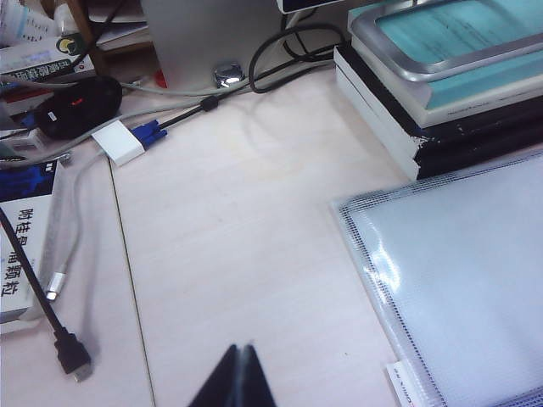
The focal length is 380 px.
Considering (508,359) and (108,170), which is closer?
(508,359)

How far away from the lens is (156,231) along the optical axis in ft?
1.348

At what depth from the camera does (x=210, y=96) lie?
0.528 m

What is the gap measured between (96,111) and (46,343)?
283 mm

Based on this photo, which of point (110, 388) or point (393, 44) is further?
point (393, 44)

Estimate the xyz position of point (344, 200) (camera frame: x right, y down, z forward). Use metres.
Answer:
(0.073, -0.004, 0.427)

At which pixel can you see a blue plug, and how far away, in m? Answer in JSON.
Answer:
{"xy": [149, 133], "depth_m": 0.483}

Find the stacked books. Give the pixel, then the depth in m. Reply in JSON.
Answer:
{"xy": [462, 88], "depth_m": 0.403}

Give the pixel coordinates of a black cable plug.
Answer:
(72,357)

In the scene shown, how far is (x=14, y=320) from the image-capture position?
0.338m

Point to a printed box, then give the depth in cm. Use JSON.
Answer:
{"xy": [36, 232], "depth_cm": 38.6}

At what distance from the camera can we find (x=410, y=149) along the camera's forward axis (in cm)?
42.5

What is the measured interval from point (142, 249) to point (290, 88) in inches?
11.99

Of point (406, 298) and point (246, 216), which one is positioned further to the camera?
point (246, 216)

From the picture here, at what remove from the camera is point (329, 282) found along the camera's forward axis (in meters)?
0.369

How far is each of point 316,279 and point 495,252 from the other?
179mm

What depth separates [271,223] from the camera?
412mm

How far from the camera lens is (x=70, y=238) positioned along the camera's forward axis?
406 millimetres

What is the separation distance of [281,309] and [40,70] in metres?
0.427

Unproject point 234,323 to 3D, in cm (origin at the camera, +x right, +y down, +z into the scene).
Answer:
(-4.0, 10.8, 34.8)

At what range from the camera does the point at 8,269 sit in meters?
0.362
